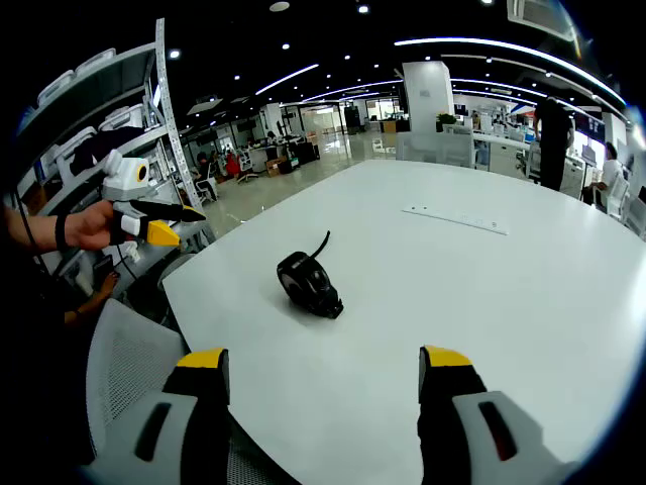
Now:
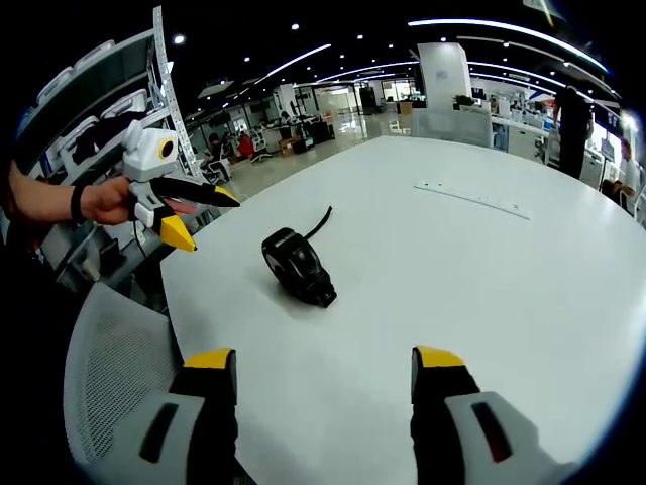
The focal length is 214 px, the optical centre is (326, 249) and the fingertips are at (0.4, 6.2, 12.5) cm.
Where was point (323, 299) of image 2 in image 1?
[333, 312]
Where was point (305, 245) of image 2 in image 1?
[317, 266]
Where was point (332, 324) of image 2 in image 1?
[342, 334]
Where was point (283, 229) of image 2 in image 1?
[296, 253]
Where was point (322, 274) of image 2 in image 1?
[331, 290]
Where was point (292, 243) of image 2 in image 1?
[307, 264]
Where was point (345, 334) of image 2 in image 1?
[354, 340]
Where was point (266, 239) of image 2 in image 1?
[282, 262]
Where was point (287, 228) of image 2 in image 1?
[300, 252]
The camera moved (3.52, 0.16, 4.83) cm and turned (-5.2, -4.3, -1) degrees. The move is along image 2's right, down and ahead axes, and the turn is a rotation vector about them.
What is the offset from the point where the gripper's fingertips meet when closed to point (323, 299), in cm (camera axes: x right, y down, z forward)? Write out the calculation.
In image 1: (333, 312)
Lens distortion: small
Without the rotation = (333, 312) rotated by (5.2, 4.3, 1) degrees = (348, 292)
Disparity in x = 348 − 323 = 25 px
Pixels from centre = 348 − 326 = 22 px
Depth = (focal length × move right − pixels from centre × move ahead) / disparity = (214 × 3.52 − 22 × 4.83) / 25 = (753.28 − 106.26) / 25 = 647.02 / 25 = 25.9 cm
Right of the camera ≈ -0.3 cm
Down from the camera ≈ 6.2 cm
Offset = (right, down, depth) − fingertips = (-0.3, 6.2, 25.9) − (0.4, 6.2, 12.5) = (-0.7, 0.0, 13.4) cm
Between the fingers? no
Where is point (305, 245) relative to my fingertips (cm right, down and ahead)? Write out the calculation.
In image 1: (317, 266)
Lens distortion: small
Without the rotation = (317, 266) rotated by (5.2, 4.3, 1) degrees = (333, 247)
Disparity in x = 333 − 305 = 28 px
Pixels from centre = 333 − 326 = 7 px
Depth = (focal length × move right − pixels from centre × move ahead) / disparity = (214 × 3.52 − 7 × 4.83) / 28 = (753.28 − 33.81) / 28 = 719.47 / 28 = 25.7 cm
Right of the camera = (x − centre x) × depth / focal length = (305 − 326) × 25.7 / 214 = -2.5 cm
Down from the camera = (y − centre y) × depth / focal length = (245 − 249) × 25.7 / 214 = -0.5 cm
Offset = (right, down, depth) − fingertips = (-2.5, -0.5, 25.7) − (0.4, 6.2, 12.5) = (-2.9, -6.7, 13.2) cm
Between the fingers? no
